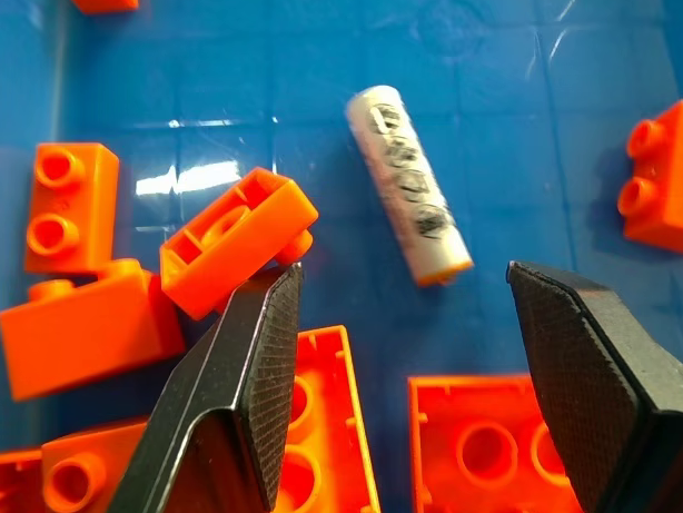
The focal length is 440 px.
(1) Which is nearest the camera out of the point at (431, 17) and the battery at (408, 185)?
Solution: Looks like the battery at (408, 185).
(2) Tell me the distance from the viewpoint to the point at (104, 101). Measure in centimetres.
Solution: Roughly 13.2 centimetres.
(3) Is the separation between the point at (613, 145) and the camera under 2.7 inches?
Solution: no
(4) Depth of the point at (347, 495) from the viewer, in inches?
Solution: Close to 3.8 inches.
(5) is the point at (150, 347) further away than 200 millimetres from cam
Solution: no
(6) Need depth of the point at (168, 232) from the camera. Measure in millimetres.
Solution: 125 millimetres from the camera.
